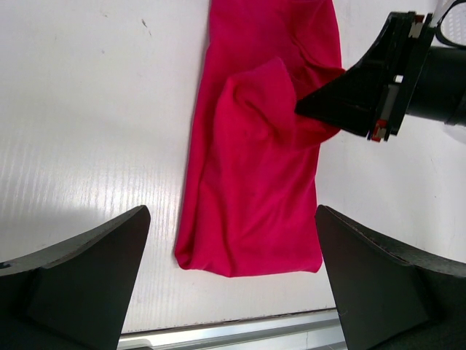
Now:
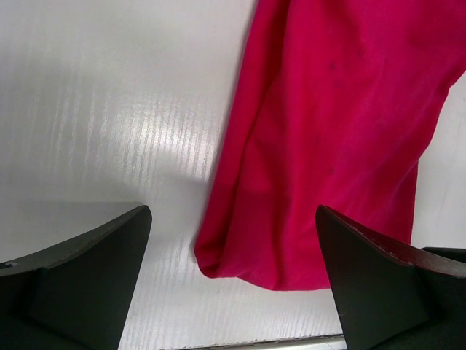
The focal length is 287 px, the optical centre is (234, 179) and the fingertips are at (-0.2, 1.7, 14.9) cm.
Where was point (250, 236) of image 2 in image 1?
[208, 239]
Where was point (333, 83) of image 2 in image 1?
[246, 143]
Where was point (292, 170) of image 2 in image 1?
[229, 196]
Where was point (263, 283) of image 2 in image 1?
[222, 272]
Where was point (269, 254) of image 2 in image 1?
[223, 251]
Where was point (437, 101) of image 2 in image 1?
[316, 146]
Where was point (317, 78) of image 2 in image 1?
[237, 141]
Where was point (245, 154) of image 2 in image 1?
[199, 190]
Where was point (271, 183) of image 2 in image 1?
[217, 205]
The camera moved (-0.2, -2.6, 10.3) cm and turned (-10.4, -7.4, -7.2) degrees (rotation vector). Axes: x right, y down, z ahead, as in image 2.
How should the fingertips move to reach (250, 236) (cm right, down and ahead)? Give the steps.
In image 1: (208, 239)
Lens distortion: small
Corrected for the turn = (208, 239) rotated by (10.4, 7.4, 7.2) degrees = (241, 185)
Shift in y = 185 - 236 = -51 px
Pixels from centre = 185 - 179 = 6 px
Depth = (focal length * move down - pixels from centre * move ahead) / shift = (287 * (-2.6) - 6 * 10.3) / (-51) = (-746.2 - 61.8) / (-51) = -808 / (-51) = 15.8 cm
Right of the camera = (x - centre x) * depth / focal length = (250 - 234) * 15.8 / 287 = 0.9 cm
Down from the camera = (y - centre y) * depth / focal length = (236 - 179) * 15.8 / 287 = 3.1 cm
From the fingertips = (right, down, depth) - fingertips = (0.9, 3.1, 15.8) - (-0.2, 1.7, 14.9) = (1.1, 1.4, 0.9) cm
Between the fingers? maybe
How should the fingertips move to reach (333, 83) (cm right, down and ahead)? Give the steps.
In image 1: (246, 143)
Lens distortion: small
Corrected for the turn = (246, 143) rotated by (10.4, 7.4, 7.2) degrees = (293, 92)
Shift in x = 293 - 333 = -40 px
Pixels from centre = 293 - 234 = 59 px
Depth = (focal length * move right - pixels from centre * move ahead) / shift = (287 * (-0.2) - 59 * 10.3) / (-40) = (-57.4 - 607.7) / (-40) = -665.1 / (-40) = 16.6 cm
Right of the camera = (x - centre x) * depth / focal length = (333 - 234) * 16.6 / 287 = 5.7 cm
Down from the camera = (y - centre y) * depth / focal length = (83 - 179) * 16.6 / 287 = -5.6 cm
From the fingertips = (right, down, depth) - fingertips = (5.7, -5.6, 16.6) - (-0.2, 1.7, 14.9) = (5.9, -7.3, 1.7) cm
Between the fingers? no
